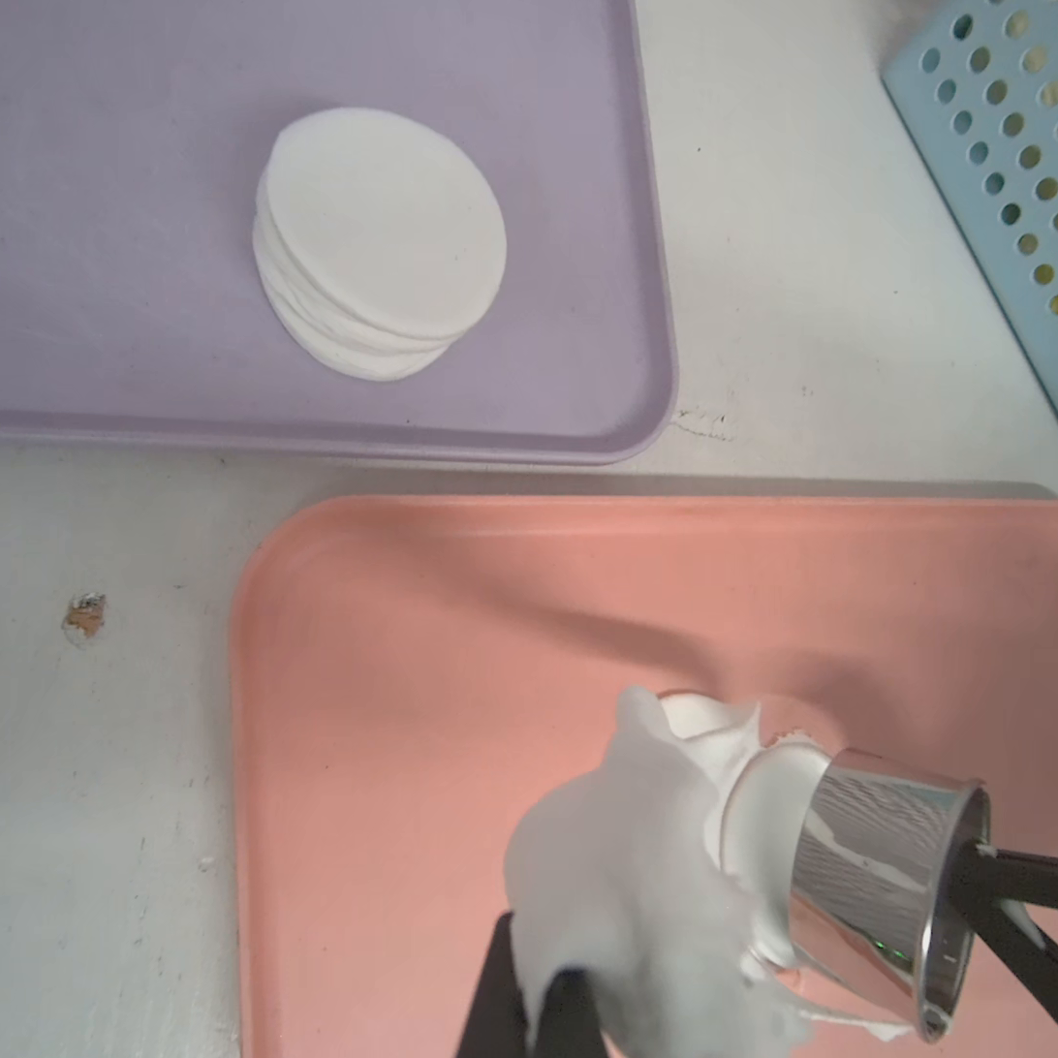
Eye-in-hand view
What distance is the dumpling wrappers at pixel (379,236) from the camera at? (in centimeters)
About 18.4 centimeters from the camera.
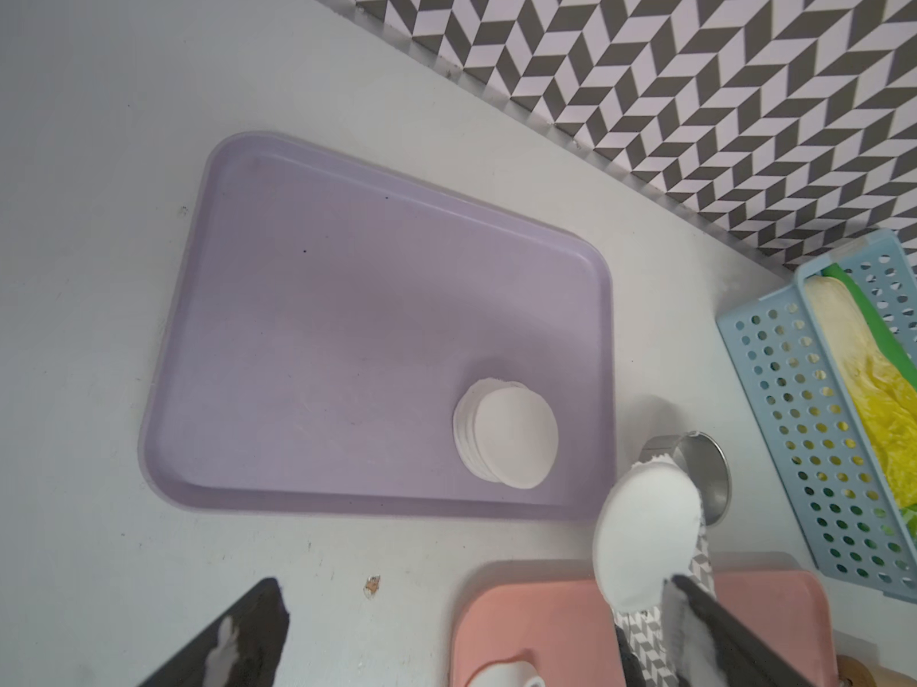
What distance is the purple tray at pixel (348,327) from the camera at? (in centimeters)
About 28.1 centimeters from the camera.
